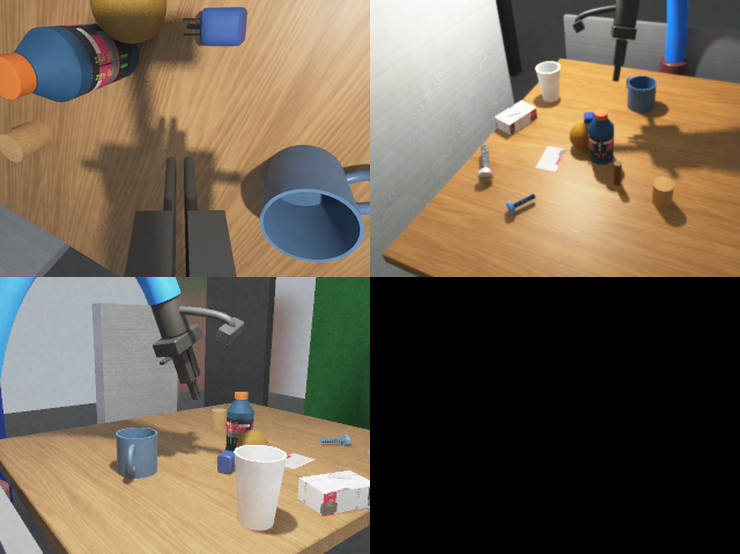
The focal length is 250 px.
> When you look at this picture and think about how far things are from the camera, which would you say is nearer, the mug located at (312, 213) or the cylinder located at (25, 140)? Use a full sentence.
Looking at the mug located at (312, 213) and the cylinder located at (25, 140), the camera sits closer to the mug.
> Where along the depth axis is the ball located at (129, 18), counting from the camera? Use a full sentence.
The camera sees the ball located at (129, 18) at a depth of 20 cm.
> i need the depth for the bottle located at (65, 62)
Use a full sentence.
The depth of the bottle located at (65, 62) is 19 cm.
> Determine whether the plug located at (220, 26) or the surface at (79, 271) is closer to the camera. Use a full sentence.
From the camera's viewpoint, the closer of the plug located at (220, 26) and the surface at (79, 271) is the plug located at (220, 26).
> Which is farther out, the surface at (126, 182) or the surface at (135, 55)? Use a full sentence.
Depth comparison of the surface at (126, 182) and the surface at (135, 55): the farther is the surface at (126, 182).
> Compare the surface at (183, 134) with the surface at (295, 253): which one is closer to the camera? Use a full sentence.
Between the surface at (183, 134) and the surface at (295, 253), the one more in the foreground is the surface at (295, 253).
